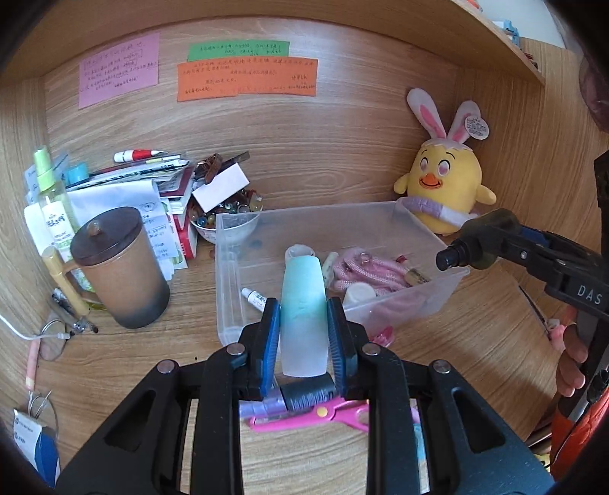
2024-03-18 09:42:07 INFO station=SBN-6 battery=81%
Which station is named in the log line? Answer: The log line names station SBN-6.
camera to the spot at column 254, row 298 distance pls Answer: 243 millimeters.
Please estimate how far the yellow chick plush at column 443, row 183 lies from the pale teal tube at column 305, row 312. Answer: 348 millimeters.
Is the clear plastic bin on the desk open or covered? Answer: The clear plastic bin is open at the top.
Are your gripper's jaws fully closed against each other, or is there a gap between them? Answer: There's a gap between them
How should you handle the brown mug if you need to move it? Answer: Keep it upright and grip it gently
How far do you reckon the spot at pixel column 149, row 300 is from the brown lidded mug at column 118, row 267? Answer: 58 millimeters.
